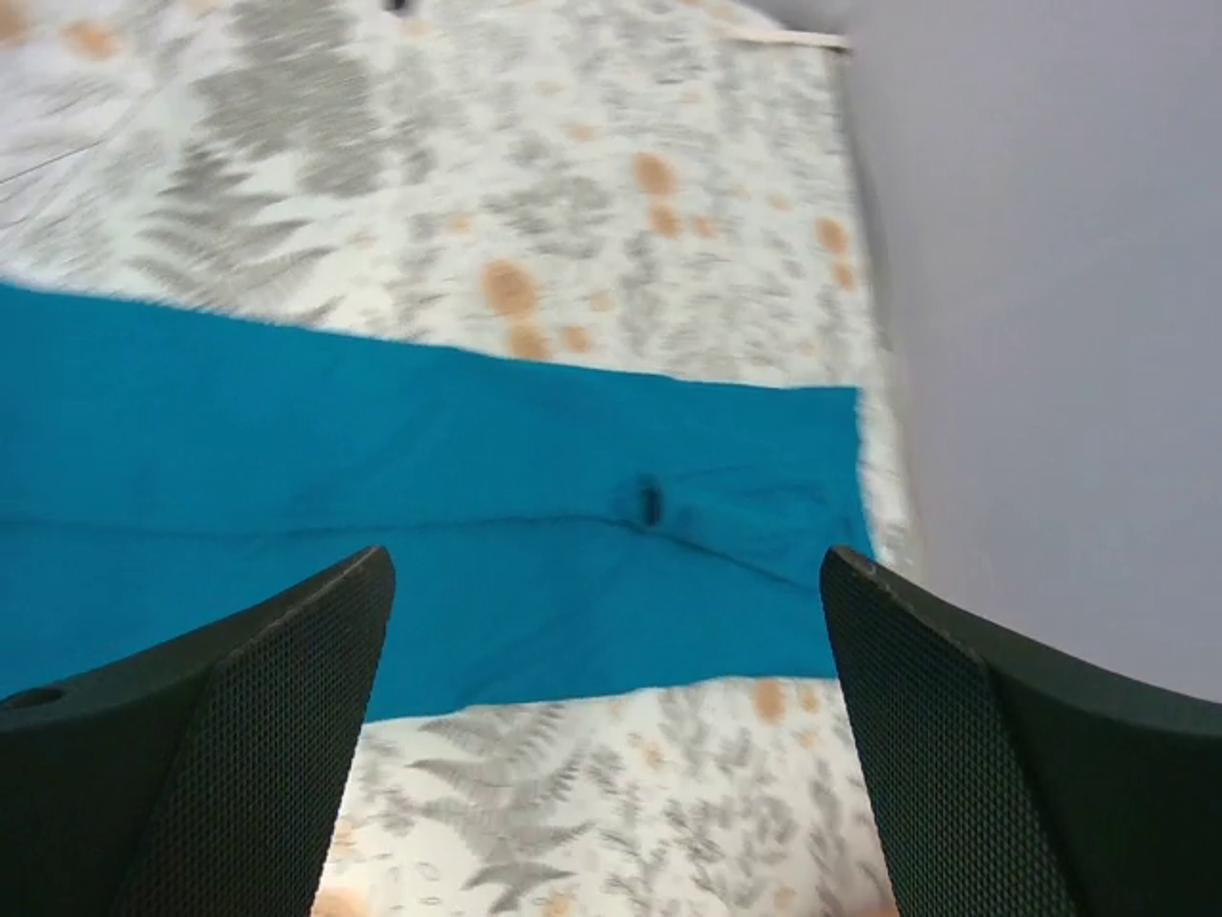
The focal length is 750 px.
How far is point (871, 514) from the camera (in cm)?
61.4
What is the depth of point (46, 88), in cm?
36.7
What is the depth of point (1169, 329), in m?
0.506
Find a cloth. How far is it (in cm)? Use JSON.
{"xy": [193, 459], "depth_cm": 35.6}
